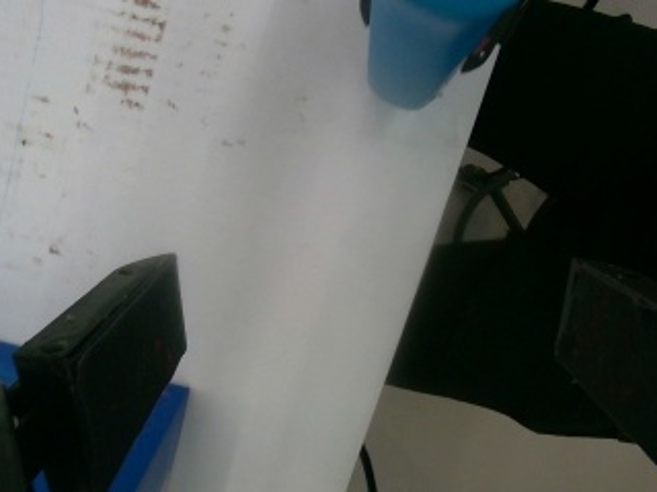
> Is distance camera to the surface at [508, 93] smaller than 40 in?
Yes.
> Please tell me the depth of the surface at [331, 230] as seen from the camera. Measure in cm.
Estimated at 36.2 cm.
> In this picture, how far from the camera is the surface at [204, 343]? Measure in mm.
The depth is 360 mm.
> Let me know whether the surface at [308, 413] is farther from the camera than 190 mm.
Yes.
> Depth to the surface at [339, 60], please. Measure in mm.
Roughly 345 mm from the viewpoint.
